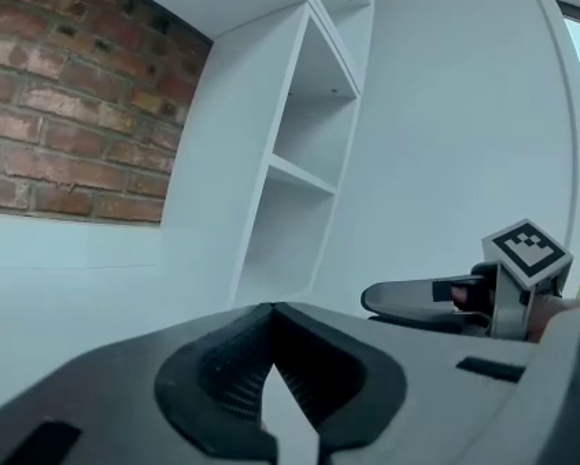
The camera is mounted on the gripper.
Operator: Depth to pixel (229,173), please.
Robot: 266mm
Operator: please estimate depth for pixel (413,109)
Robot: 636mm
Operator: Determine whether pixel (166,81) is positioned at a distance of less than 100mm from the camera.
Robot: no
